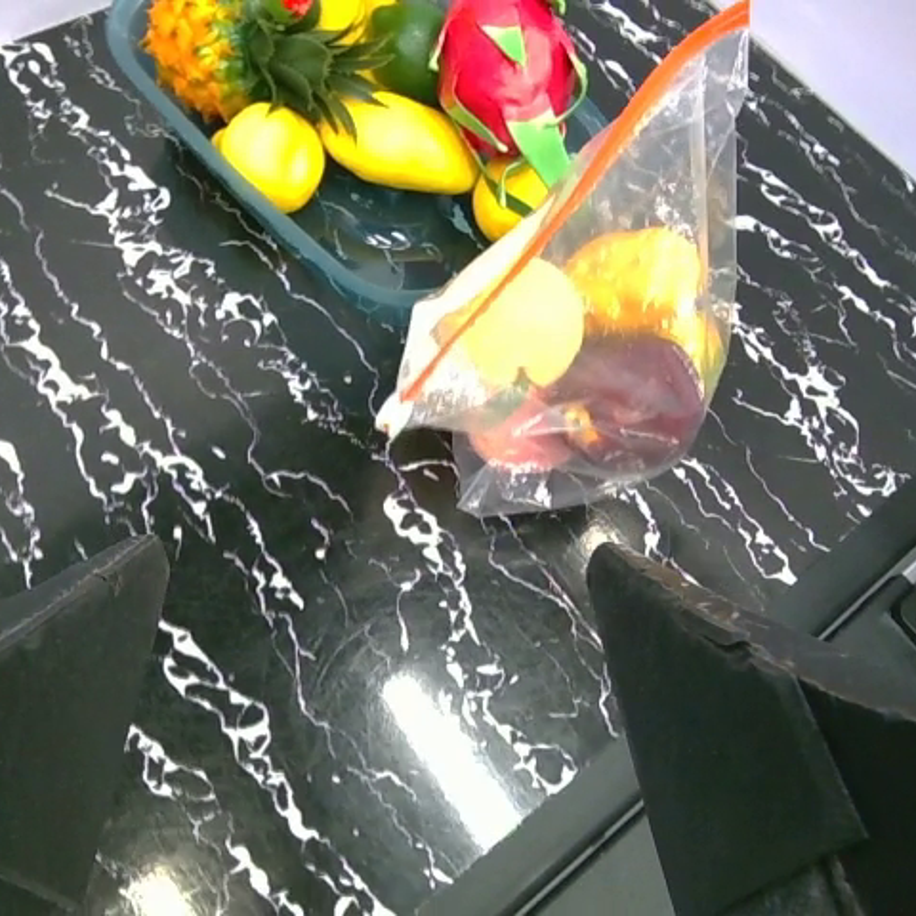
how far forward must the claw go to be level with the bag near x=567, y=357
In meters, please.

Around 0.220 meters.

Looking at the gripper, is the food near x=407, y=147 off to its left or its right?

Right.

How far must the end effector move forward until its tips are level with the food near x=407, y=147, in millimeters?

Around 427 millimeters.

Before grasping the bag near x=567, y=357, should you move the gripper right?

Yes.

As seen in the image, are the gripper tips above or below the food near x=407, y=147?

Below.

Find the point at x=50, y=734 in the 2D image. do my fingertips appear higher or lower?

Higher.

